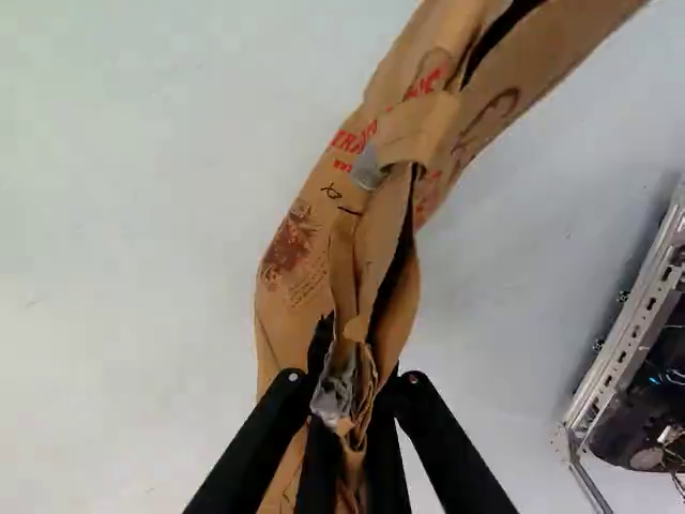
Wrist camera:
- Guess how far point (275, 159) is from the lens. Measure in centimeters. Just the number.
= 42.2
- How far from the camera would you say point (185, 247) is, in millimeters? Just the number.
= 491
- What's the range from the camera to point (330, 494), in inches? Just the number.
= 3.2
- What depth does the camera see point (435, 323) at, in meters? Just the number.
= 0.501
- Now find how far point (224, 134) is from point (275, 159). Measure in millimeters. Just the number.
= 91
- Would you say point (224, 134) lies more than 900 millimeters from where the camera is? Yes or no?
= no
